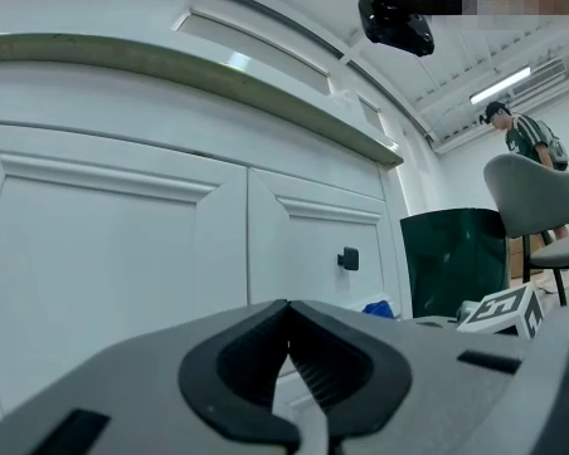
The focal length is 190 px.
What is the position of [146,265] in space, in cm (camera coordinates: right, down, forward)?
(-11.3, 3.3, 13.7)

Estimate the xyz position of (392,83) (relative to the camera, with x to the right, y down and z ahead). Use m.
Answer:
(1.623, -2.149, 2.154)

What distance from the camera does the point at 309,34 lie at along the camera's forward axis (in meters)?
1.53

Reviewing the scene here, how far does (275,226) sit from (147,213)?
4.88 inches

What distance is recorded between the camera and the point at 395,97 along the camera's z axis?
2354mm

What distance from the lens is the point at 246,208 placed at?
0.629 feet

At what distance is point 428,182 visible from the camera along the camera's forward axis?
2.78 metres

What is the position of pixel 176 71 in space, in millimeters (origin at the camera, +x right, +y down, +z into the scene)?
(-125, -175, 158)

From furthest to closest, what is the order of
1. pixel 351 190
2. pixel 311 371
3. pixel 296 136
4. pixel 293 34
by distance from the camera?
1. pixel 293 34
2. pixel 351 190
3. pixel 296 136
4. pixel 311 371

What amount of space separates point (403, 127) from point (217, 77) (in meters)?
3.76

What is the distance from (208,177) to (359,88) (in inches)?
109.86

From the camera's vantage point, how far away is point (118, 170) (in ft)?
0.43

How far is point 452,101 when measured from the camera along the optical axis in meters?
2.18

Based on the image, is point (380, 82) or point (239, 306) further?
point (380, 82)

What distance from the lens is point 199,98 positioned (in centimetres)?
18.6

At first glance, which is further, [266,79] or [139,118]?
[266,79]

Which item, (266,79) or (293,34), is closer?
(266,79)

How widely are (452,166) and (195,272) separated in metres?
4.68

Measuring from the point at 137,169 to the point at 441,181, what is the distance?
15.136 feet

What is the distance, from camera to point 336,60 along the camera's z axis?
1.82 meters

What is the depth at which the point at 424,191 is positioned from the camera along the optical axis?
8.451 ft

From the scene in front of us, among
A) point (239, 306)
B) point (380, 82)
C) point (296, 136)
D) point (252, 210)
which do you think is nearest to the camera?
point (239, 306)

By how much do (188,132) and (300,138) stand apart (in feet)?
0.52
